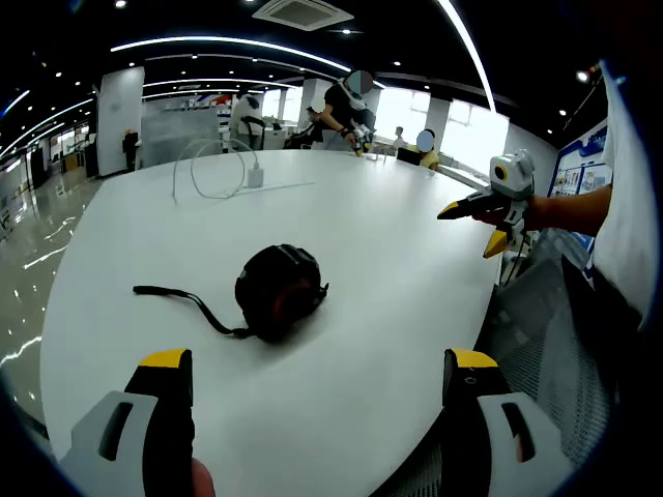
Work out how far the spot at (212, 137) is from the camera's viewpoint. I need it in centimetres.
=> 101.5 cm
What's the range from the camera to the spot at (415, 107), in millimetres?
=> 4586 mm
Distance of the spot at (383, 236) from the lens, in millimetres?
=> 459 mm
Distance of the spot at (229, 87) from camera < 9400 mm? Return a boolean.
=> True
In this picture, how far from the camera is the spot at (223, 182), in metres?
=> 0.605 m
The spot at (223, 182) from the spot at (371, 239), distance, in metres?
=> 0.481 m
